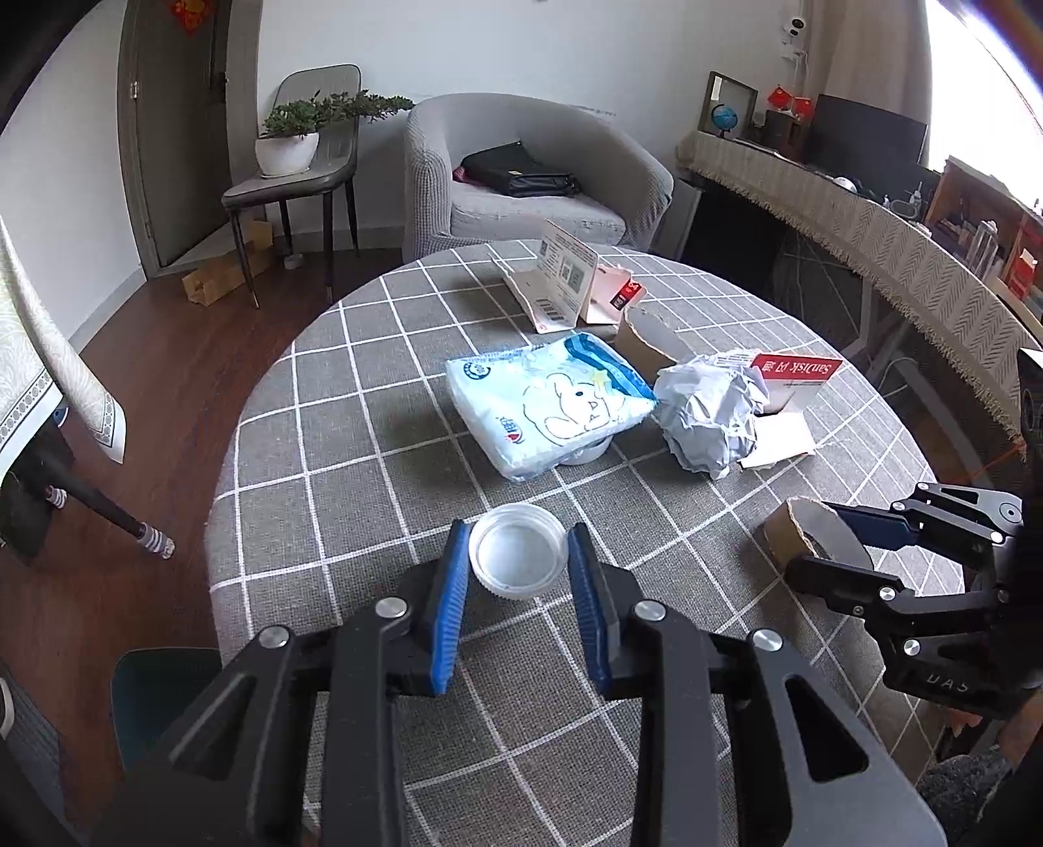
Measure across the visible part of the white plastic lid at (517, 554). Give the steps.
Real size ≈ 3.1 cm
Edges: (517, 503), (517, 599)
Apparent size = 599 − 503 = 96 px
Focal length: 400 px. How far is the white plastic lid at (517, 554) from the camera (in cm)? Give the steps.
Depth = focal length × real size / apparent size = 400 × 3.1 / 96 = 12.9 cm
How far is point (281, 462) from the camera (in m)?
0.15
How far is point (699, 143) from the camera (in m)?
1.15
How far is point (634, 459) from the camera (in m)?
0.17
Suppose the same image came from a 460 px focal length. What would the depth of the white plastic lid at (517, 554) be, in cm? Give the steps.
Depth = focal length × real size / apparent size = 460 × 3.1 / 96 = 14.9 cm
